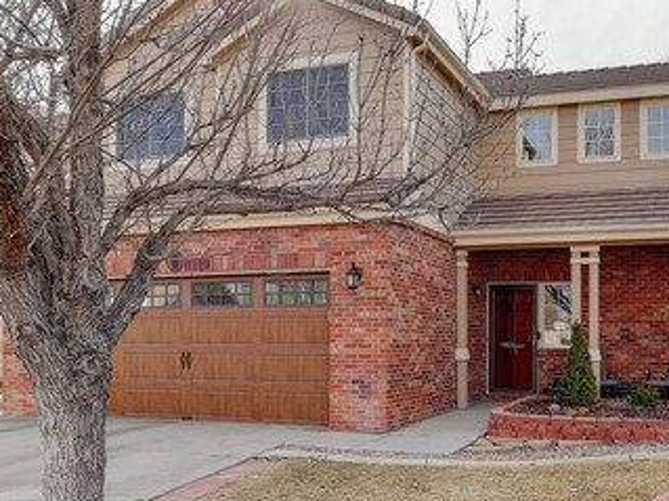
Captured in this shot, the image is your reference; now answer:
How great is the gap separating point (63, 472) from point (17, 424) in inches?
312

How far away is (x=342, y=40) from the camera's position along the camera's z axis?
10.4 metres

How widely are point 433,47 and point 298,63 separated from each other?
2034 millimetres

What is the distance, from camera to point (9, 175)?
3391mm

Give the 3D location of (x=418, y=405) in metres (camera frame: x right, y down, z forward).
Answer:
(1.25, 2.30, 10.46)

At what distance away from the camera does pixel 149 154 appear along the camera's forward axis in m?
11.0

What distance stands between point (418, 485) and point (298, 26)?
424cm

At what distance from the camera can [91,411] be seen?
3932 mm

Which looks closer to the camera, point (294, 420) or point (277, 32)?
point (277, 32)

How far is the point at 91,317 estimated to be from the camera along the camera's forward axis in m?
3.88

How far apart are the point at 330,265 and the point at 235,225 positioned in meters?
1.57

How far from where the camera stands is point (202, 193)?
4.52m

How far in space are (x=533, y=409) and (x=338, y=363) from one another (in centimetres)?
273

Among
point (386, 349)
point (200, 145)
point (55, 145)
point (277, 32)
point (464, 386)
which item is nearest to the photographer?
point (55, 145)

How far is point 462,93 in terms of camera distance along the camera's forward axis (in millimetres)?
12424

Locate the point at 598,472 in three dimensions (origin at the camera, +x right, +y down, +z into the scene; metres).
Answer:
(2.51, 2.11, 6.55)

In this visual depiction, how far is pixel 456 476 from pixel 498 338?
24.3ft

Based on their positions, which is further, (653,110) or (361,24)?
(653,110)

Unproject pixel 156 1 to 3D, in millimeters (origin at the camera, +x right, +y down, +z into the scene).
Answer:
(-862, -1204, 3741)

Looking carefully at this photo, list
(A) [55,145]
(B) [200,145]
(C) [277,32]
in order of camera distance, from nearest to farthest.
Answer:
(A) [55,145] < (B) [200,145] < (C) [277,32]

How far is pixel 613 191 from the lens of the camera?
497 inches

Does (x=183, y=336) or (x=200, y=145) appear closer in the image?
(x=200, y=145)

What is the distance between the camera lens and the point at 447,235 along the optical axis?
12.0m
